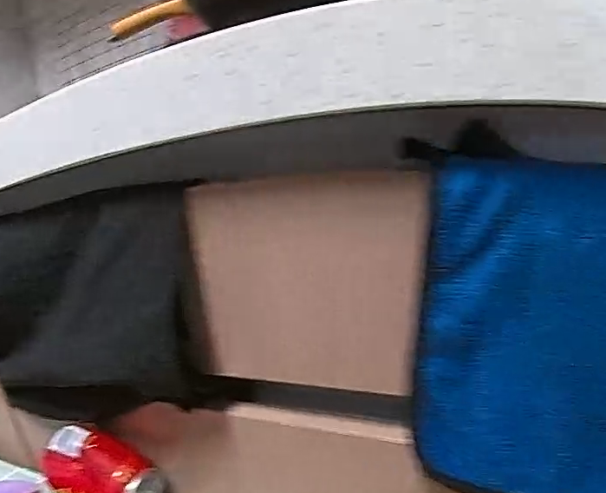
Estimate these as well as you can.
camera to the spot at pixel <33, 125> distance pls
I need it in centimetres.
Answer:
Depth: 32.7 centimetres.
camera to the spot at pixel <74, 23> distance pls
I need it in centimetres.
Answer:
Depth: 102.3 centimetres.
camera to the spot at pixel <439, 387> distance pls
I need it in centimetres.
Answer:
Depth: 26.6 centimetres.
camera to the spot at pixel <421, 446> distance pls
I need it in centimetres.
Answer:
Depth: 27.7 centimetres.
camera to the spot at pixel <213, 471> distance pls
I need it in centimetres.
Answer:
Depth: 37.5 centimetres.
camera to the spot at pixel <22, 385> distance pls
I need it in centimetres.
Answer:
Depth: 44.2 centimetres.
